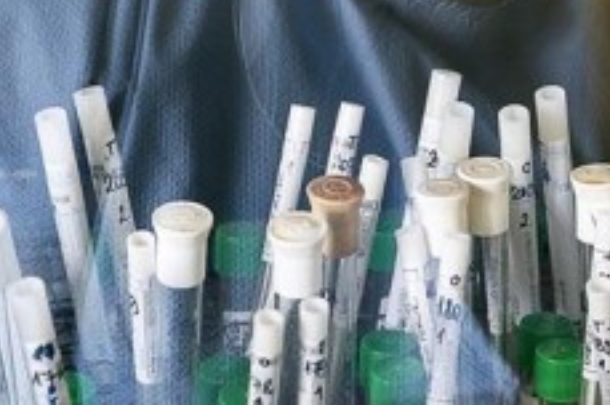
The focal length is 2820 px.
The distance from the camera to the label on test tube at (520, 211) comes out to 104.2 centimetres.
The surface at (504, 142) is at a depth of 104.6 centimetres.
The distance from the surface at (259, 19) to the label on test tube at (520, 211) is 12.1 centimetres.
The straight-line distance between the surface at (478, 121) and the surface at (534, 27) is 4.2 centimetres.
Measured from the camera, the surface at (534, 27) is 106.5 centimetres away.
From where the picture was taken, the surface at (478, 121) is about 105.3 centimetres away.
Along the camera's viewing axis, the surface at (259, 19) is 105.5 centimetres out.
